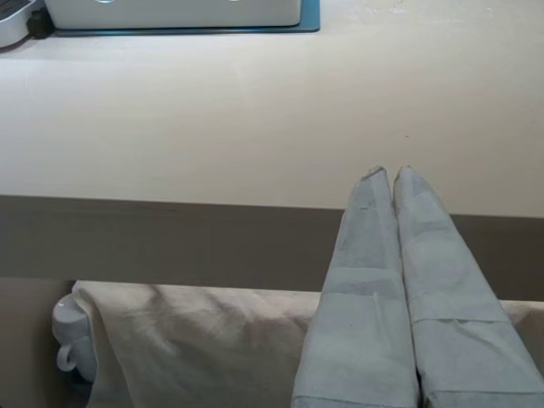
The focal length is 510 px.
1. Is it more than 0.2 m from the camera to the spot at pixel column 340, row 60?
yes
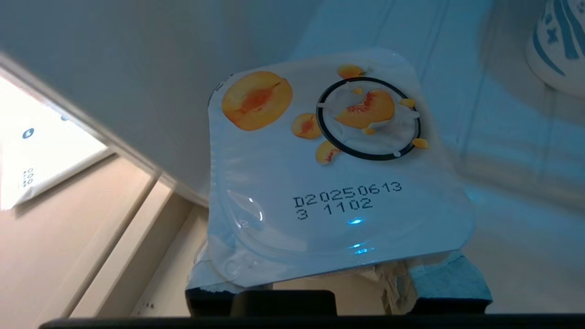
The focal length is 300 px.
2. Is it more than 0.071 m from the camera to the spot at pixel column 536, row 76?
yes
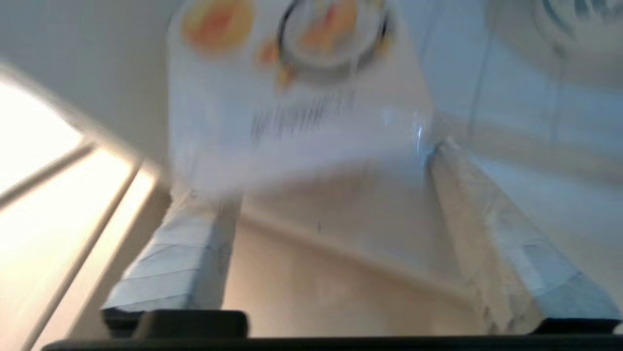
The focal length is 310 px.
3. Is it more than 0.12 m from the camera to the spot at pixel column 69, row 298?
yes
